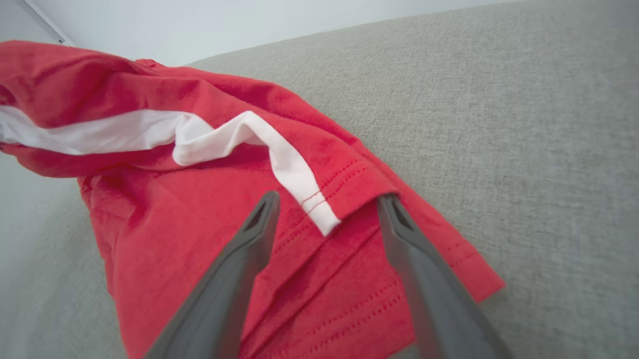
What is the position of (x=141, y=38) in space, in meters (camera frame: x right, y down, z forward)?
(-0.474, -0.369, 0.629)

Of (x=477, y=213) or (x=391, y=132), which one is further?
(x=391, y=132)

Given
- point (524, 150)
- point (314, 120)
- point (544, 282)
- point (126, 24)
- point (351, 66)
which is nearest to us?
point (544, 282)

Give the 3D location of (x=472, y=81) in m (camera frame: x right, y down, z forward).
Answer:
(0.087, -0.055, 0.138)

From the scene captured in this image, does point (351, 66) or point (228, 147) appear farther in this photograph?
point (351, 66)

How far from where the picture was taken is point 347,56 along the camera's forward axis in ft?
0.697

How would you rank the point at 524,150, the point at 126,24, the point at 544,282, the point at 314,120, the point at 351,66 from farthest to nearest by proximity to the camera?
the point at 126,24 > the point at 351,66 > the point at 314,120 > the point at 524,150 > the point at 544,282

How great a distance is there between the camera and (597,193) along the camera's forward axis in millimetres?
82

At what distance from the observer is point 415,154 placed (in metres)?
0.118

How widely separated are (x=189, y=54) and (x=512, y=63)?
701mm

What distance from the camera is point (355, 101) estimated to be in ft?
0.534

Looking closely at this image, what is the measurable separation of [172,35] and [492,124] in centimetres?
72.2

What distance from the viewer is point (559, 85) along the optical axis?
0.382 feet

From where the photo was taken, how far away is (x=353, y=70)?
0.192 m

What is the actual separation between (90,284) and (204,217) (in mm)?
104

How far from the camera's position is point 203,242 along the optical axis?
12.2cm

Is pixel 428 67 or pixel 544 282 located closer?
pixel 544 282

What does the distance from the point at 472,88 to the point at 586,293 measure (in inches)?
4.22

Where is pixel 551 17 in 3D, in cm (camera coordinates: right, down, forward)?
(15.6, -10.8, 15.7)

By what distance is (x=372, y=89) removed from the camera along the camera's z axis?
165 millimetres

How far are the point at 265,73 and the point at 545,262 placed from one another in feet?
0.840

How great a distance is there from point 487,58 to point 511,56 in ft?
0.041

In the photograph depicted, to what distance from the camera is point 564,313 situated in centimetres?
6.7
